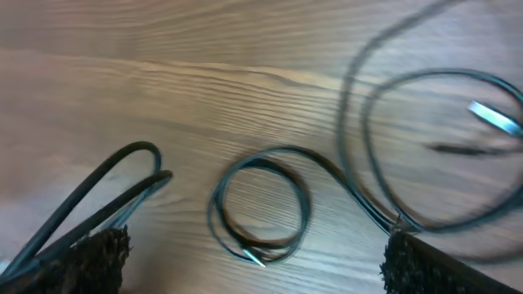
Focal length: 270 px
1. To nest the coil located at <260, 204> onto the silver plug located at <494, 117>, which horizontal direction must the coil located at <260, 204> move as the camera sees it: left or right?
Right.
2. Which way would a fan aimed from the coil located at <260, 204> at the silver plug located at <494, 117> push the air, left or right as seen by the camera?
Right.
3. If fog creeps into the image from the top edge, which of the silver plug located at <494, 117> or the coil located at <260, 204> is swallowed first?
The silver plug.
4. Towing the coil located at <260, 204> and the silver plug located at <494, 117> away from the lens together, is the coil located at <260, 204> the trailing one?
No.
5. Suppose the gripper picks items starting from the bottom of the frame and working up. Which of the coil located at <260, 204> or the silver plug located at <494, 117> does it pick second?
The silver plug.
